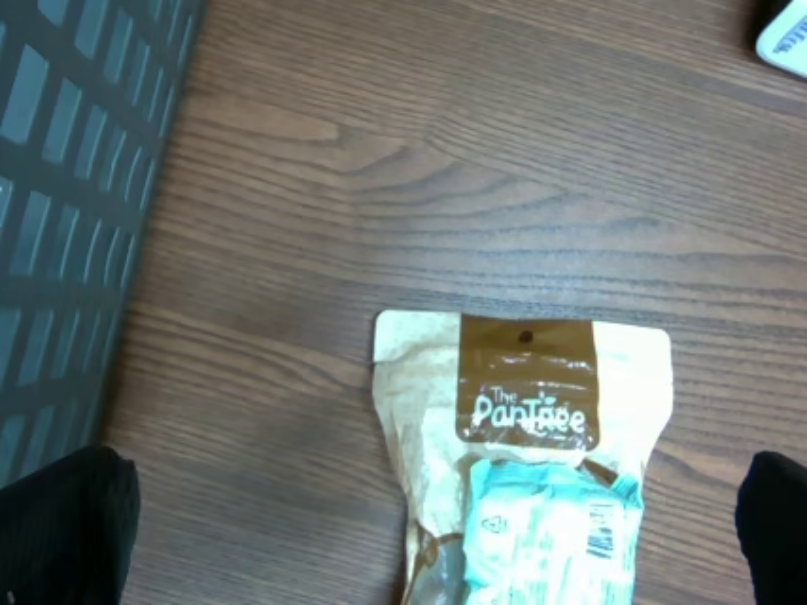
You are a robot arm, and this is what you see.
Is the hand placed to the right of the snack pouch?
no
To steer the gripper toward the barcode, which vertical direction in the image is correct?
down
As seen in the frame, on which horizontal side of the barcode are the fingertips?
left
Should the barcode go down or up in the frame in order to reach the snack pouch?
up
